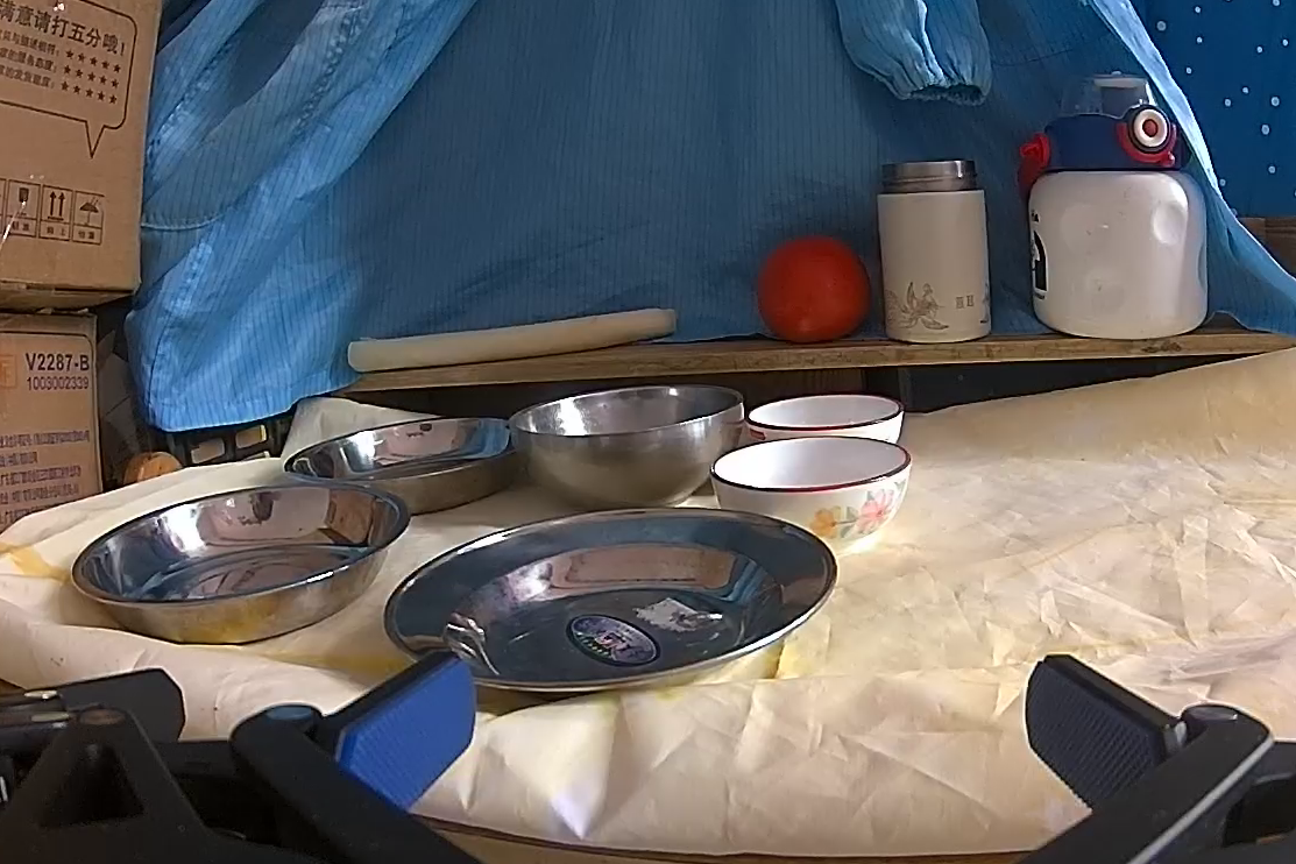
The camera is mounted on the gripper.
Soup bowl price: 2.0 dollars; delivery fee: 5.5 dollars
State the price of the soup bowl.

2.0 dollars

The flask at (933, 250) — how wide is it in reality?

2.6 in

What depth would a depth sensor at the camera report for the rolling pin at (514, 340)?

22.7 in

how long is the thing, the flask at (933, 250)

4.3 in

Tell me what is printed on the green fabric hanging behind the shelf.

The fabric hanging behind the shelf is blue, not green, with fine stripes.

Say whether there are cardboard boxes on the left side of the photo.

Yes, there are.

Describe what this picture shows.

Metal dishes and white bowls sit on a cream-coloured cloth in front of a wooden shelf holding a stick, a red round object and two bottles, with blue fabric behind and gripper jaws in the foreground.

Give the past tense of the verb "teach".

Taught

